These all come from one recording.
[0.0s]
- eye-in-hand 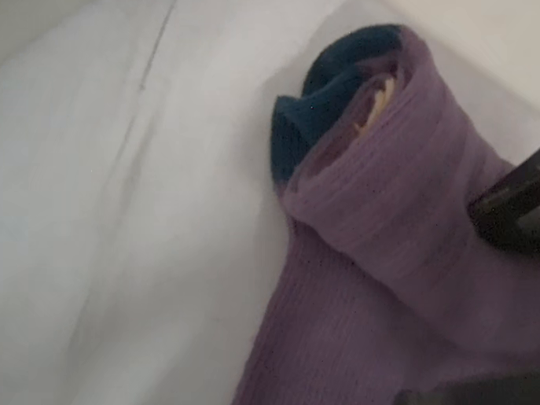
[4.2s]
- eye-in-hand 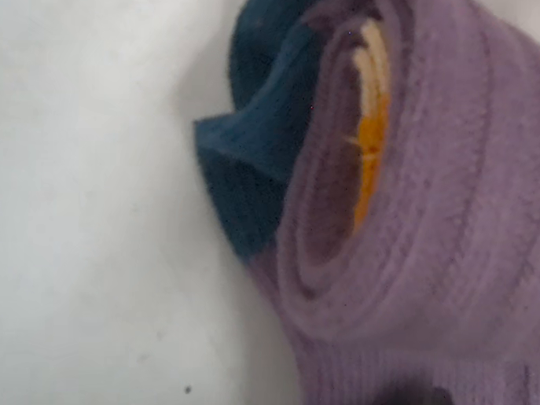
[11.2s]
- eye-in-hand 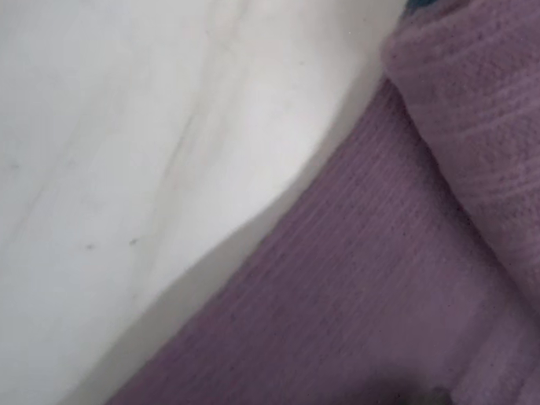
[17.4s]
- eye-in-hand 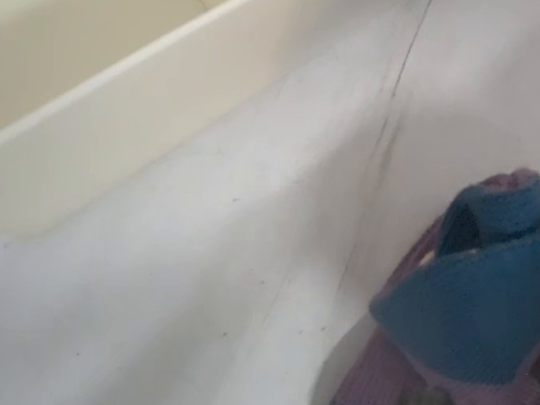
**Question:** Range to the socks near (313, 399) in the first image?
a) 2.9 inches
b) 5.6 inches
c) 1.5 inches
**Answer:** b

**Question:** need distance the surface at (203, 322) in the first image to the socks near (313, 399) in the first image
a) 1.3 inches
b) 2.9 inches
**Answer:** a

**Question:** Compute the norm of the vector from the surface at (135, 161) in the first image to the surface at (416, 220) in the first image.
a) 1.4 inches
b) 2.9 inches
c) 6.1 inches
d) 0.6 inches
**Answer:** b

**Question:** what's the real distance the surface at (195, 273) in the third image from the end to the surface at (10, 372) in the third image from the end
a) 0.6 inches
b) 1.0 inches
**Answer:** b

